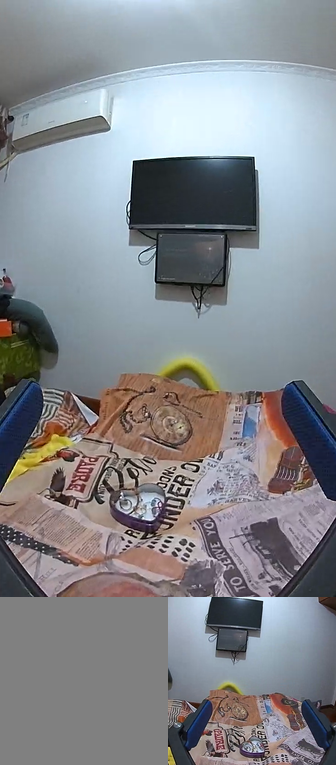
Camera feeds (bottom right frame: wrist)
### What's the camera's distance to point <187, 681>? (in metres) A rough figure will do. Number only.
1.52

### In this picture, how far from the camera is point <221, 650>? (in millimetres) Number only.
1440

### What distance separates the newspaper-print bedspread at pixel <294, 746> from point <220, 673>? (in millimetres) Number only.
1360

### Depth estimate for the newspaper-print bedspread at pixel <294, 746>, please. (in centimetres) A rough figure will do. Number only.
42

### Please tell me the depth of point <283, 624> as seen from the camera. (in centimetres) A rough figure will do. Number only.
152

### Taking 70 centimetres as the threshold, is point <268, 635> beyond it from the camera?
yes

